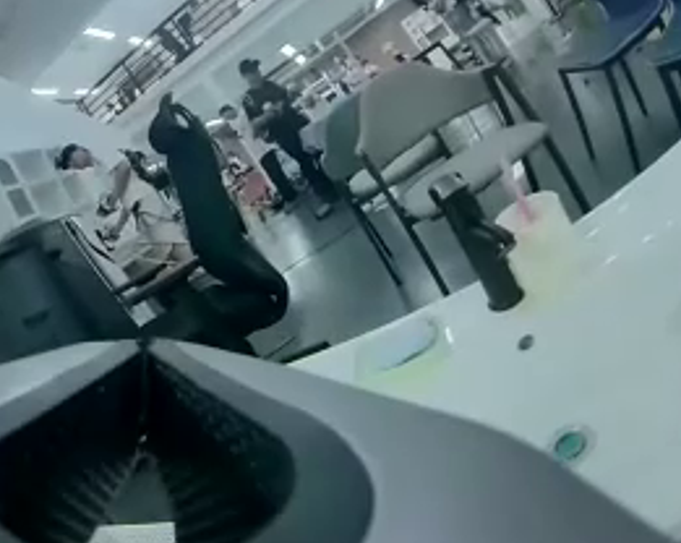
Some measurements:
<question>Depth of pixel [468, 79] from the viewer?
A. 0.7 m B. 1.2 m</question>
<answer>B. 1.2 m</answer>
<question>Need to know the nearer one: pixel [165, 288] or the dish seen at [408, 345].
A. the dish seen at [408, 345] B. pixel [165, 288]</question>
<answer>A. the dish seen at [408, 345]</answer>
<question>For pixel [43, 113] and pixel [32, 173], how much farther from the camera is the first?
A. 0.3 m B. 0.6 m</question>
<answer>B. 0.6 m</answer>
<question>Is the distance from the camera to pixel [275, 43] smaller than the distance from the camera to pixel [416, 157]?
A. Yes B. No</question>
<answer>B. No</answer>
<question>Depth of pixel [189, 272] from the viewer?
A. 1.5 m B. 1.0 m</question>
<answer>B. 1.0 m</answer>
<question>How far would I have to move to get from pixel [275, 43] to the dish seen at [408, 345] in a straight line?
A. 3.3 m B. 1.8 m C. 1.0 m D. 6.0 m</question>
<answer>D. 6.0 m</answer>
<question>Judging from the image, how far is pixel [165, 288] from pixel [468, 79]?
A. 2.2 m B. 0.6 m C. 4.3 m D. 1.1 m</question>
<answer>D. 1.1 m</answer>
